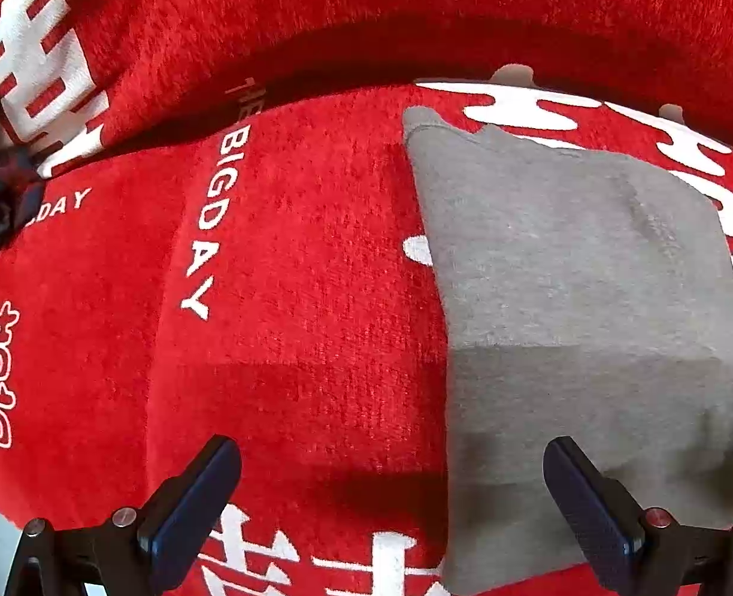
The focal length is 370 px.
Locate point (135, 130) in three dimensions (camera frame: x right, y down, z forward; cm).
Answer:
(-24.2, -18.0, 30.4)

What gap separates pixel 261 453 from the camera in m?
0.216

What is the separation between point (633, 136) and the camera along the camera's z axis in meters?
0.262

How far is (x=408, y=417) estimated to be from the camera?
0.674 feet

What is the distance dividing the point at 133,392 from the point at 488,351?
0.276 meters

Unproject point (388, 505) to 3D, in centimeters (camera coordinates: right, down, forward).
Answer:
(1.2, 12.1, 19.3)

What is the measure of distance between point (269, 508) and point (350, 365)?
0.109 m

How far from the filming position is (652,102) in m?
0.262

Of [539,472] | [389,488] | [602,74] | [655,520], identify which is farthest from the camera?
[602,74]

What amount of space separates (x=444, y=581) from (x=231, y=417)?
169 millimetres

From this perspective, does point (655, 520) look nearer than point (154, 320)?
Yes

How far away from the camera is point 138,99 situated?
10.75 inches

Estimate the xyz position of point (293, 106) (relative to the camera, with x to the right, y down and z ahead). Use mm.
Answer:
(-71, -181, 313)

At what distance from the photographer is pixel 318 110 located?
305 mm

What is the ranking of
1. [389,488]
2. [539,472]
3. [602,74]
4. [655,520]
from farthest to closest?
1. [602,74]
2. [389,488]
3. [539,472]
4. [655,520]

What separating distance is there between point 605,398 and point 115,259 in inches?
15.52

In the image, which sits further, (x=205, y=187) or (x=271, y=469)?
(x=205, y=187)

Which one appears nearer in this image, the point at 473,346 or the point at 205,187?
the point at 473,346

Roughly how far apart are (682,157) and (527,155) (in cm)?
21.6

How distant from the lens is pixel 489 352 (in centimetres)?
15.9

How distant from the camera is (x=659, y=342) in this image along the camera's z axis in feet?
0.512

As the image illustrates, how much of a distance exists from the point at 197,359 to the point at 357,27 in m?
0.280

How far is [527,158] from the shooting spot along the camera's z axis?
0.216 metres
